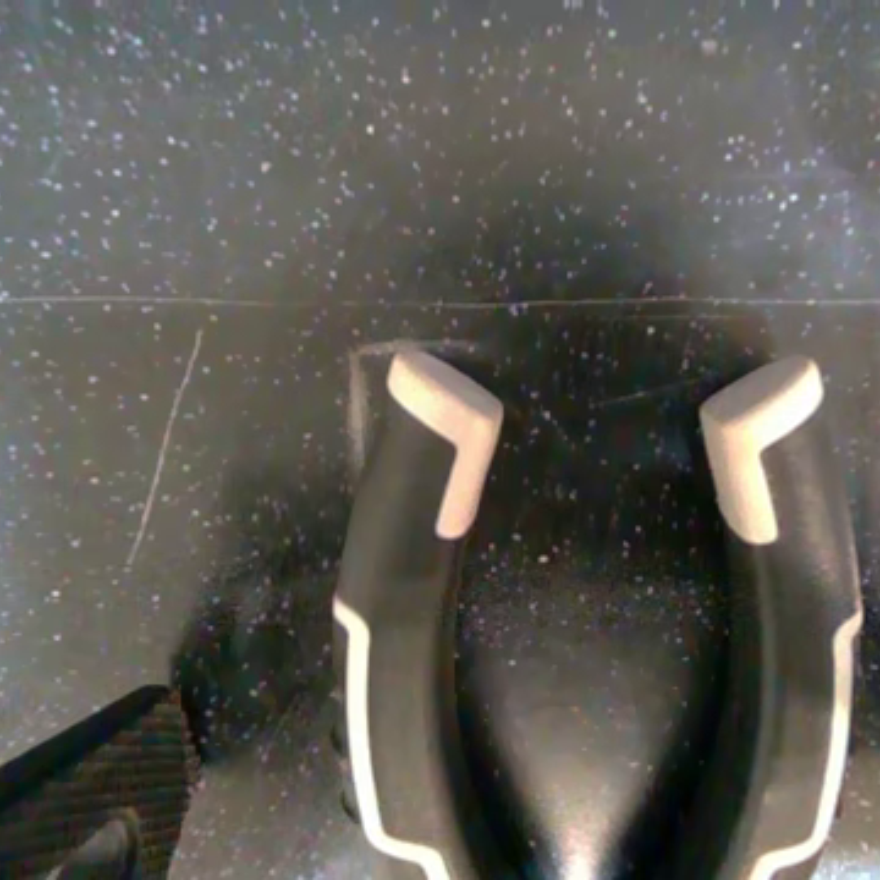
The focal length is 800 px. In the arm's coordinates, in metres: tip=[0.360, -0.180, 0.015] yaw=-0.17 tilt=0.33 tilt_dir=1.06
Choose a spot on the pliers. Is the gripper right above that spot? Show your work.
Pliers: pixel (763, 803)
Spot straight below the gripper: (557, 735)
Offset right in the image ≈ 0.022 m
Offset up in the image ≈ -0.001 m
Image right, in the arm's axes = (cos(yaw), sin(yaw)) = (cos(-0.17), sin(-0.17)) = (0.986, -0.169)
Image up, in the arm's axes = (-sin(yaw), cos(yaw)) = (0.169, 0.986)
Move = offset right · image right + offset up · image up = 0.022 · (0.986, -0.169) + (-0.001) · (0.169, 0.986) = (0.022, -0.005) m
Target = tip + move = (0.360, -0.180) + (0.022, -0.005) = (0.382, -0.185) m
Length of the move = √(0.022² + (-0.005)²) = 0.023 m
Lined up (within 0.02 m)? 0.023 ≥ 0.02, so no
